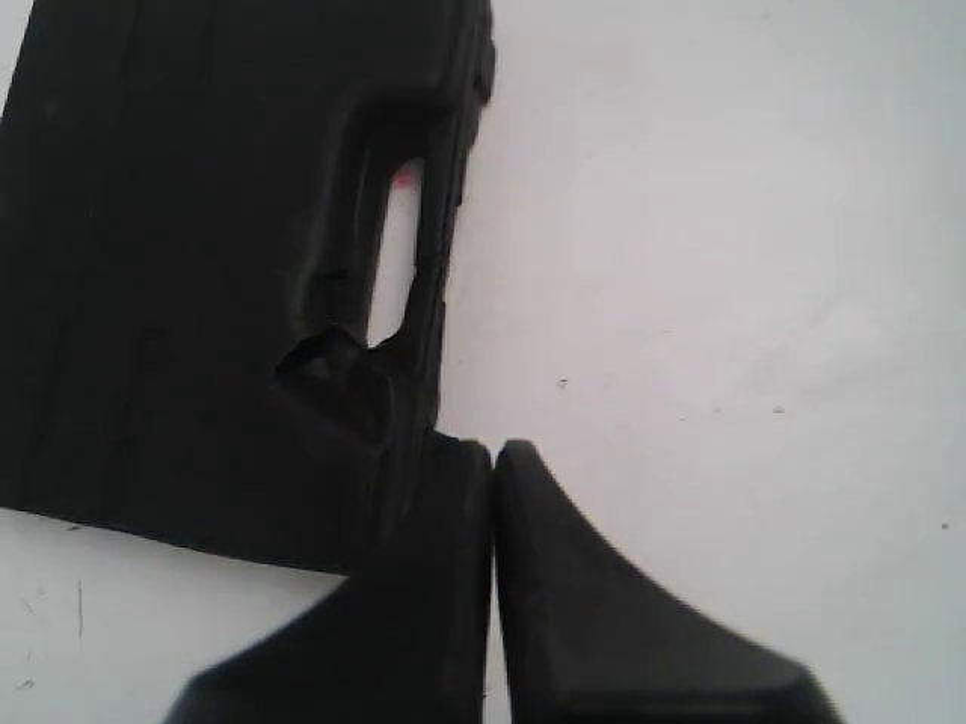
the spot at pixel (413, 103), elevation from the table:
4.9 cm
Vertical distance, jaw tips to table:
19.6 cm
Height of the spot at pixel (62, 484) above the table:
5.5 cm
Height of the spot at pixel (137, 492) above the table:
5.6 cm
